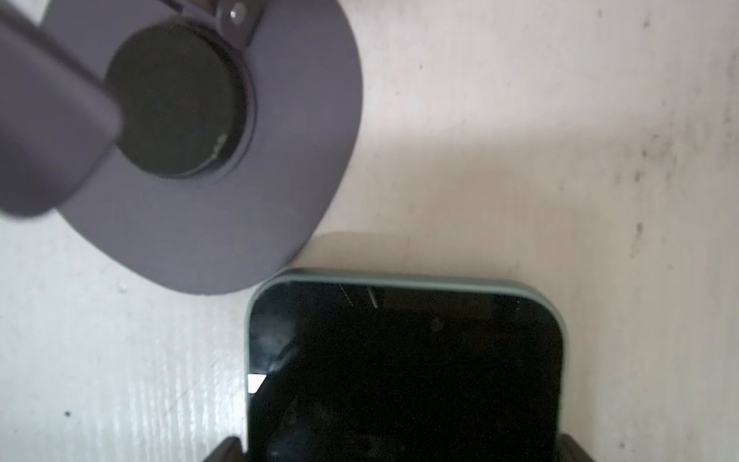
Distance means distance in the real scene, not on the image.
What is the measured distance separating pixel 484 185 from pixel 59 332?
0.121 meters

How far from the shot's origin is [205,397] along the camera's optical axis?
0.360 feet

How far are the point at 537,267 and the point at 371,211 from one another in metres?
0.042

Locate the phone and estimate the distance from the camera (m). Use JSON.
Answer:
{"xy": [404, 439], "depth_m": 0.094}

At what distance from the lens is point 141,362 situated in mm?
111

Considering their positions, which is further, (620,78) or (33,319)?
(33,319)

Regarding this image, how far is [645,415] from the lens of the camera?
0.304 ft

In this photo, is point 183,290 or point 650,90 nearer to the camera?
point 650,90

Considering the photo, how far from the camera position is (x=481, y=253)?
0.095 metres

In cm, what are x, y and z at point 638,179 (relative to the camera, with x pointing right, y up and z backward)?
(6.3, 1.1, -8.8)

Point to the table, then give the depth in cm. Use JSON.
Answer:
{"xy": [674, 133], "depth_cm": 8.6}

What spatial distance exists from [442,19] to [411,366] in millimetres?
76

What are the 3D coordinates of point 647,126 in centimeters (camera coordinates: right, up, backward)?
(6.4, 2.2, -8.7)

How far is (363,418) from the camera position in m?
0.095

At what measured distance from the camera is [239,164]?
10.2cm

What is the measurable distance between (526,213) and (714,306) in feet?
0.158

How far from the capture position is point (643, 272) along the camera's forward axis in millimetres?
90

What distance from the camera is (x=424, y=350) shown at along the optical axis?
9.1 centimetres
